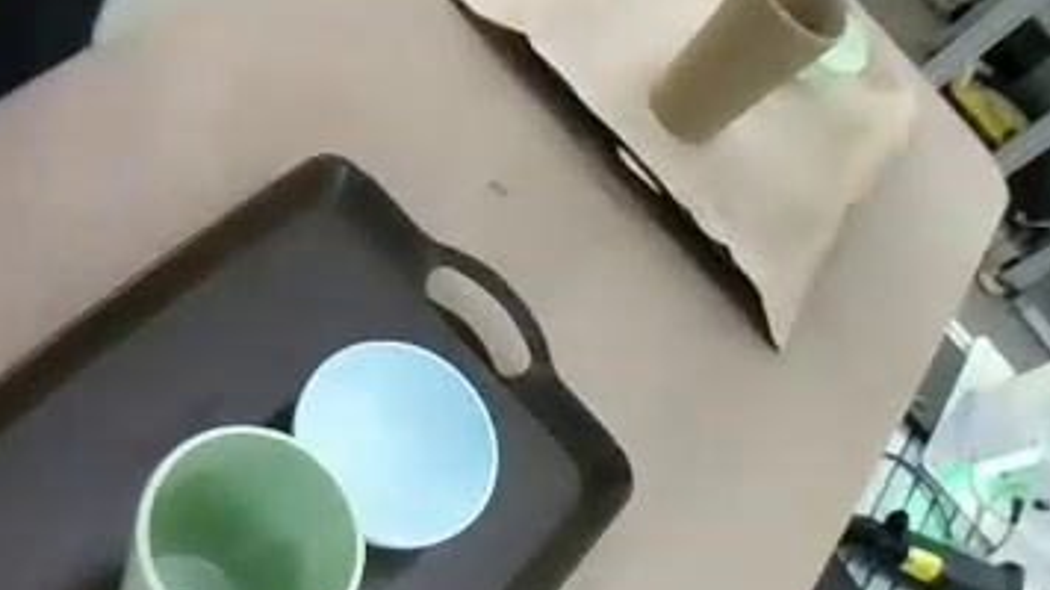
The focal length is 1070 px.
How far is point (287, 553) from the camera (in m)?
0.46
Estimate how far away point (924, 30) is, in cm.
303.3
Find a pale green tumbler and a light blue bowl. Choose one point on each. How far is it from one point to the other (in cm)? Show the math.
Pale green tumbler: pixel (243, 567), depth ≈ 50.3 cm
Light blue bowl: pixel (387, 417), depth ≈ 56.1 cm
Offset in the image plane ≈ 9.6 cm
Depth offset = 56.1 − 50.3 = 5.8 cm
Total distance = √(offset in the image plane² + depth offset²) = √(9.6² + 5.8²) = 11.2 cm
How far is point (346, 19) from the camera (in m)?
0.73
